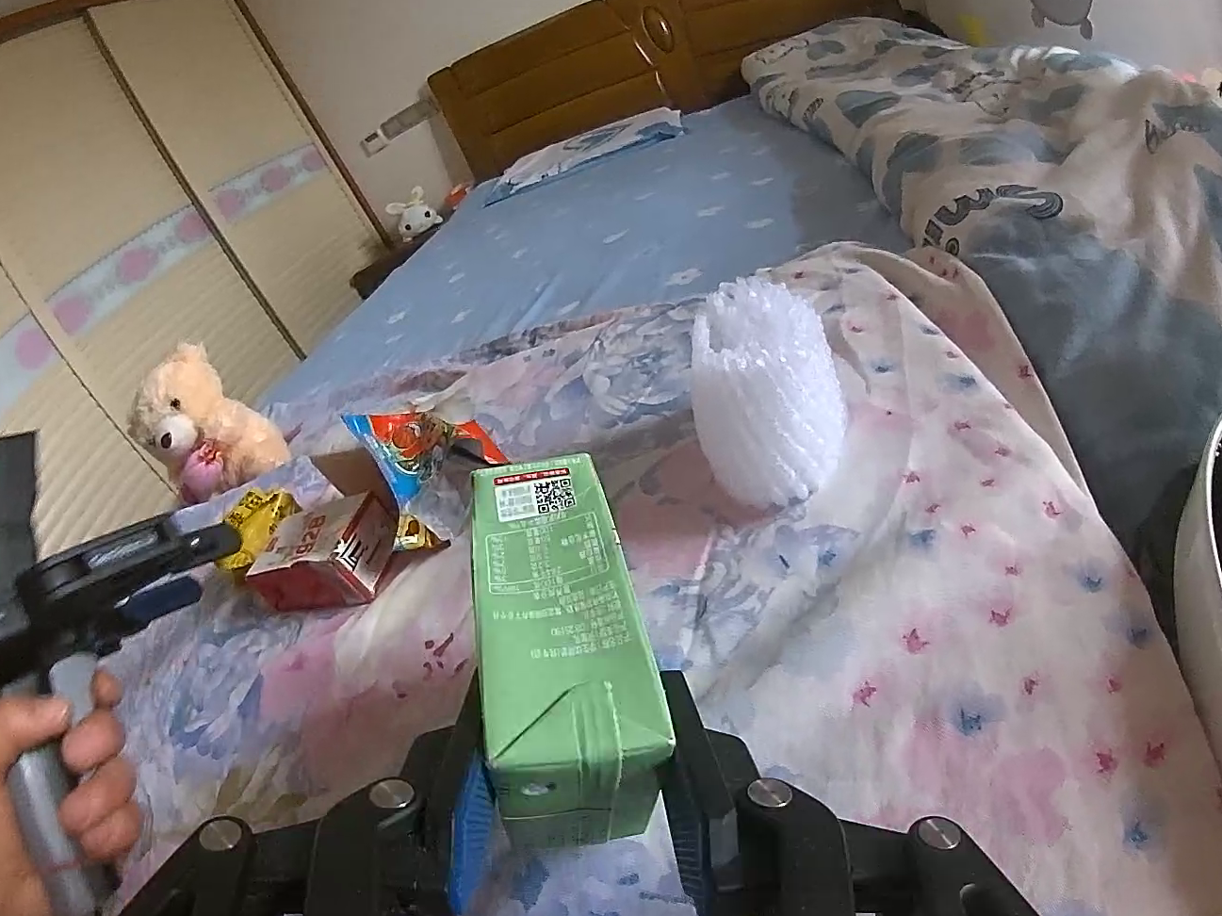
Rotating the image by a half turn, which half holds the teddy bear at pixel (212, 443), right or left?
Right.
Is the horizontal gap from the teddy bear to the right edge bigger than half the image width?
Yes.
